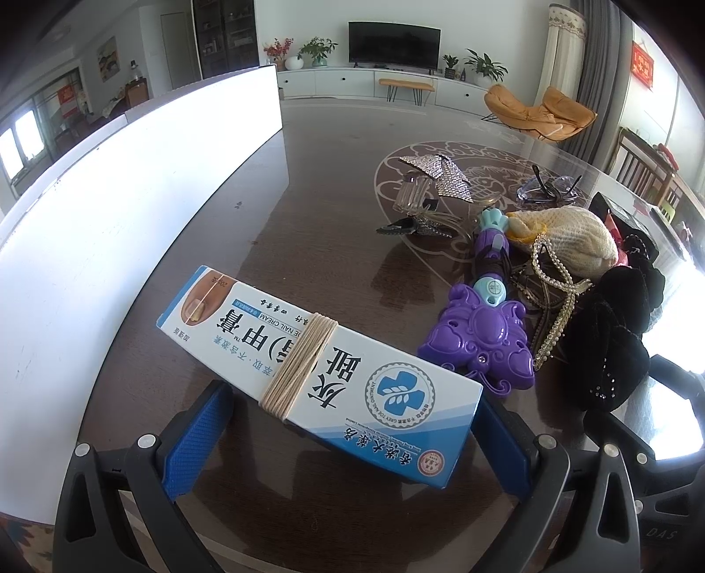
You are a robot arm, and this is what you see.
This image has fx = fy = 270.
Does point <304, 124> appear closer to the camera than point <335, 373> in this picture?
No.
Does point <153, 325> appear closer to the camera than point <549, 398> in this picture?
No.
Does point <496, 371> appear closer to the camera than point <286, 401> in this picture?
No.
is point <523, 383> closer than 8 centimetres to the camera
No.
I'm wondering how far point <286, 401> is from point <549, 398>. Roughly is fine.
14 centimetres.
